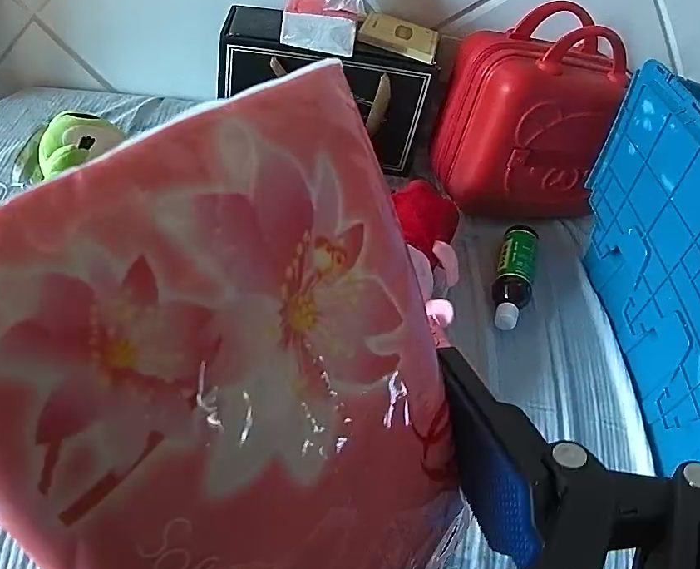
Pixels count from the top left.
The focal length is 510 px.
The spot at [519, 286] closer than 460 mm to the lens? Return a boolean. false
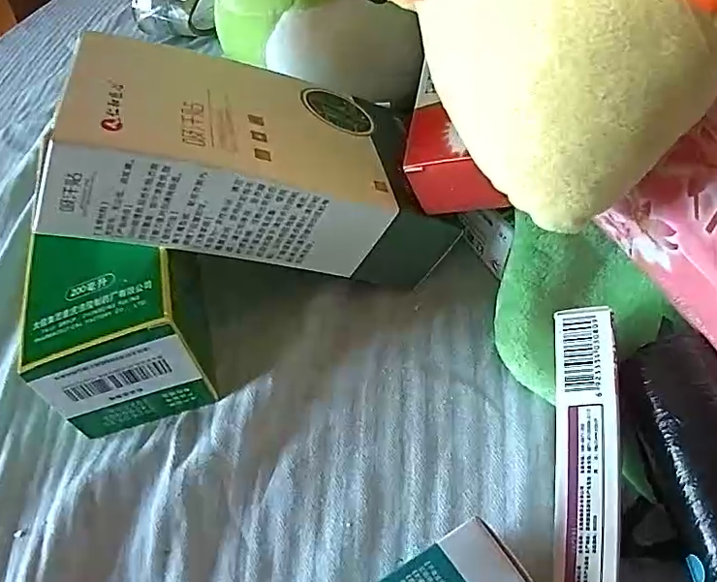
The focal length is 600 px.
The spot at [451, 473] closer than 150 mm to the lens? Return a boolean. false
